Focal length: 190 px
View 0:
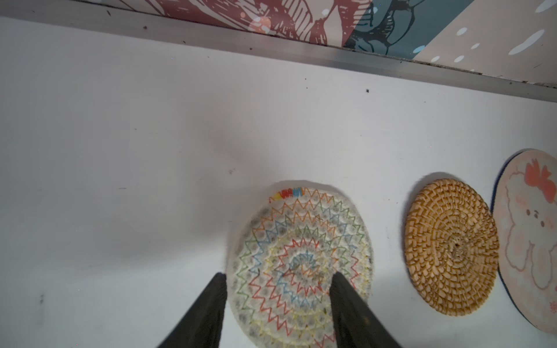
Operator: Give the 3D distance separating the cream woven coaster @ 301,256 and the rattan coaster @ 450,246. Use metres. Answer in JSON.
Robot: {"value_m": 0.139}
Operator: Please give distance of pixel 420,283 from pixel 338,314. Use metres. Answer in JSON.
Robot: {"value_m": 0.115}
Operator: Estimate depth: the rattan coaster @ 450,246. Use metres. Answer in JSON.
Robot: {"value_m": 0.170}
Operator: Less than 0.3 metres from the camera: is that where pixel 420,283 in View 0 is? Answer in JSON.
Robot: {"value": true}
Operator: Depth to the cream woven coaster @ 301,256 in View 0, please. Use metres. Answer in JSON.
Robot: {"value_m": 0.133}
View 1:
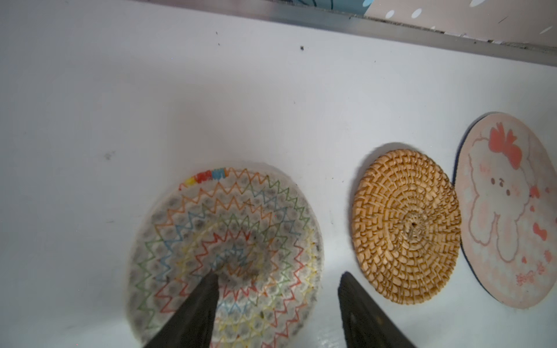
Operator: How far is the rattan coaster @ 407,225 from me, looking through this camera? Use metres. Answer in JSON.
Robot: {"value_m": 0.148}
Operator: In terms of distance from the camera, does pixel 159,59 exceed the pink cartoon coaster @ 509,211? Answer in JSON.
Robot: {"value": false}
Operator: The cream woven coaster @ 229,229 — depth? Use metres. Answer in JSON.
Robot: {"value_m": 0.108}
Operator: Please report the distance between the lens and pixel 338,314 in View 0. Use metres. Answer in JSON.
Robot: {"value_m": 0.086}
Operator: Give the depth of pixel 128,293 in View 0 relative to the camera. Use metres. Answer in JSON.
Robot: {"value_m": 0.109}
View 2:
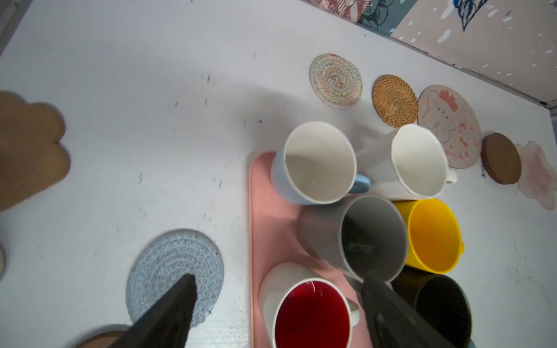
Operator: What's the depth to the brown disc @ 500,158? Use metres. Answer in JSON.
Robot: {"value_m": 0.431}
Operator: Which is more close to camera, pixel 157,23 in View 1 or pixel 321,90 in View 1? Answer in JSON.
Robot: {"value": "pixel 157,23 in View 1"}
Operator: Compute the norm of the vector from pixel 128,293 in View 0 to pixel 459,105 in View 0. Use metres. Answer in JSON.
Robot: {"value_m": 0.312}
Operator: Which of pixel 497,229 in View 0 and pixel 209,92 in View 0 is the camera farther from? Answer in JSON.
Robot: {"value": "pixel 497,229 in View 0"}
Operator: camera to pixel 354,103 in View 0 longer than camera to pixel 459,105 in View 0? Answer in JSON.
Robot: {"value": false}
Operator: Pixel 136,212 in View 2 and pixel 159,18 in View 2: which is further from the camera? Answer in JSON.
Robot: {"value": "pixel 159,18 in View 2"}
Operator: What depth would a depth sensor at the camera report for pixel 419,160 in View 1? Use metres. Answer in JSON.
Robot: {"value_m": 0.156}
